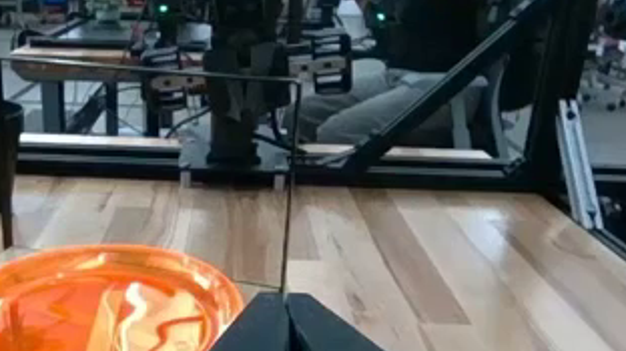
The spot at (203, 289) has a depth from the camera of 39.0 centimetres.
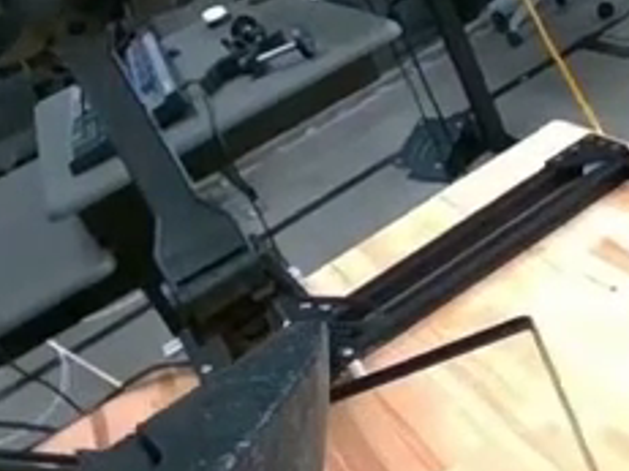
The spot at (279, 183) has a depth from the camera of 361.4 centimetres.
